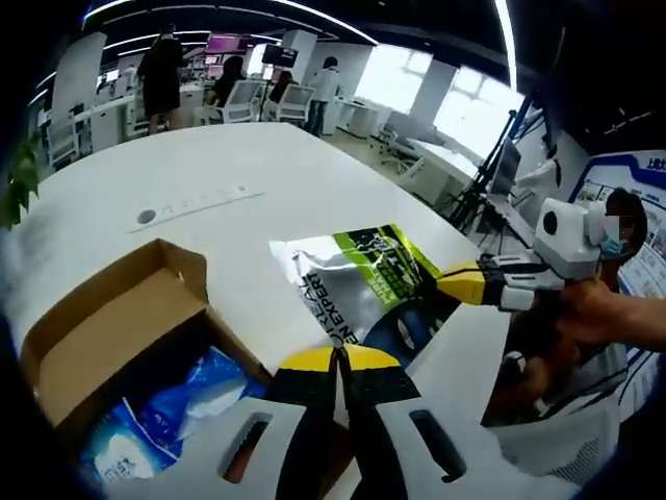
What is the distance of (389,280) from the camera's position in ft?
0.564

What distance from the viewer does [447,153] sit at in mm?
2285

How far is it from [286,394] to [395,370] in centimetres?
4.3

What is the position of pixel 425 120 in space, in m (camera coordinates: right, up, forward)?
(1.782, 2.700, 3.865)

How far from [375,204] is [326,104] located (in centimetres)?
331.9

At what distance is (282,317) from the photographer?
9.97 inches

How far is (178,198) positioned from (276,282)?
11.00 inches

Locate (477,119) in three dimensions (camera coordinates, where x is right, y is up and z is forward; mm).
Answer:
(2735, 2580, 3238)

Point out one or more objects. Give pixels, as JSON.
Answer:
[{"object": "open brown cardboard shoe box", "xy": [109, 344]}]

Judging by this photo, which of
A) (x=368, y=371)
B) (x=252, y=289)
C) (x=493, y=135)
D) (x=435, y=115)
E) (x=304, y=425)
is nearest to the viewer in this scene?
(x=304, y=425)

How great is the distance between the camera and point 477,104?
3105 millimetres

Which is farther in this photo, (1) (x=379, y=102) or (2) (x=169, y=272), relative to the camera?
(1) (x=379, y=102)

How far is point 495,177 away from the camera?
611 millimetres

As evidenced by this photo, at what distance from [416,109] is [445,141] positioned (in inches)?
37.56

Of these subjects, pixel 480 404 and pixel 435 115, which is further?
pixel 435 115

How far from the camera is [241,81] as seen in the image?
1608mm

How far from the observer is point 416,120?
146.81 inches

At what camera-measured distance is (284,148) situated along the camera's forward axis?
2.168 ft
